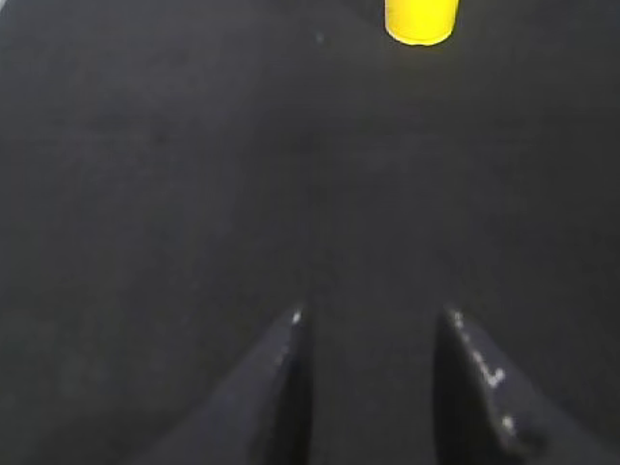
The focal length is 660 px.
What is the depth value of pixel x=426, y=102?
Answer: Approximately 41.0 cm.
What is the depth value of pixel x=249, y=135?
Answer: Approximately 40.0 cm.
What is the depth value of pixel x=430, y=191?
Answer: Approximately 36.6 cm.
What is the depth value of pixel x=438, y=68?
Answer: Approximately 42.9 cm.
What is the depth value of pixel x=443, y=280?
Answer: Approximately 33.1 cm.
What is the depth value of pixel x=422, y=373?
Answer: Approximately 30.3 cm.
